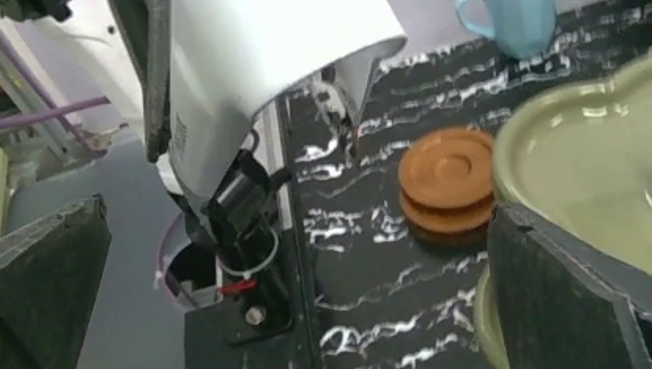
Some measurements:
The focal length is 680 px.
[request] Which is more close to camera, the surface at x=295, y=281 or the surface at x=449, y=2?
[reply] the surface at x=295, y=281
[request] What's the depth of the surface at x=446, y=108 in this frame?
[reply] 805 mm
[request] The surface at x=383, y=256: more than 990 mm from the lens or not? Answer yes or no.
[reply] no
